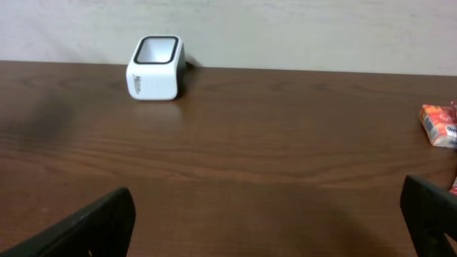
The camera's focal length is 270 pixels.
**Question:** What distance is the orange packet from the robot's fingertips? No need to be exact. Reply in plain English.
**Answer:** 0.41m away.

